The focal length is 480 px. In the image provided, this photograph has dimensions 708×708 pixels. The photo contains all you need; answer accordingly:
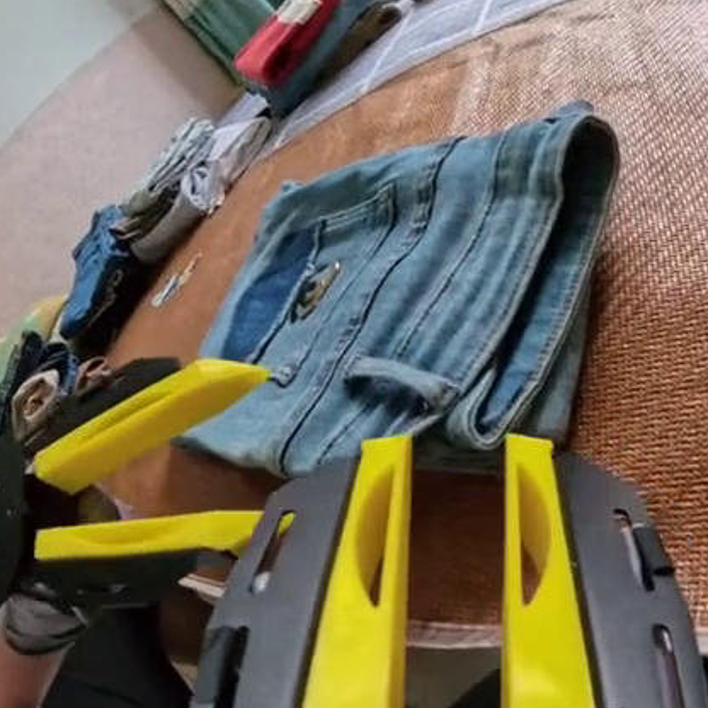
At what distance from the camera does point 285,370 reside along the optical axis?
436mm

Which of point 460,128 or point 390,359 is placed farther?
point 460,128

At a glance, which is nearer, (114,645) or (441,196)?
(441,196)

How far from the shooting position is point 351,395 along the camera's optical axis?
14.37 inches

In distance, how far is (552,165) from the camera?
1.040ft

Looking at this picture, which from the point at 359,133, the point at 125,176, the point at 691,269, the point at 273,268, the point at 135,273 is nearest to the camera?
the point at 691,269

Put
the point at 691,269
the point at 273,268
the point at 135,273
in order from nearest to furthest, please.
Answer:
the point at 691,269
the point at 273,268
the point at 135,273

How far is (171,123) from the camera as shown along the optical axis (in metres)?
2.48

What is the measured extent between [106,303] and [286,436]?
49.04 inches

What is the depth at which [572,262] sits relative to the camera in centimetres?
30.1

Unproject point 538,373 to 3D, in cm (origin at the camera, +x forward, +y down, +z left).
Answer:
(27.1, 0.9, -10.8)

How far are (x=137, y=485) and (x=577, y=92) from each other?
2.685 feet

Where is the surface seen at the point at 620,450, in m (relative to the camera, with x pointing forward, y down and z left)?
(0.249, 0.053, -0.156)

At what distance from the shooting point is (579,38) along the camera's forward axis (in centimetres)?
57.3

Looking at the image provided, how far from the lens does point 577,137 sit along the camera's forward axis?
0.33 m

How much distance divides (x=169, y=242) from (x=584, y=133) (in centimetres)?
125.1

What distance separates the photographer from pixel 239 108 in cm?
245.1

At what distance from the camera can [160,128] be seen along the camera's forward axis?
2.44 metres

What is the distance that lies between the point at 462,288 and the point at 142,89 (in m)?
2.78

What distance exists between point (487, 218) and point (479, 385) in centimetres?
15.0

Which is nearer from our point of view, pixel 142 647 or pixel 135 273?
pixel 142 647

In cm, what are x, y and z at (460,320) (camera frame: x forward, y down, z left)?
(32.7, -2.4, -7.1)

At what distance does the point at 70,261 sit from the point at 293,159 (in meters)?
1.55
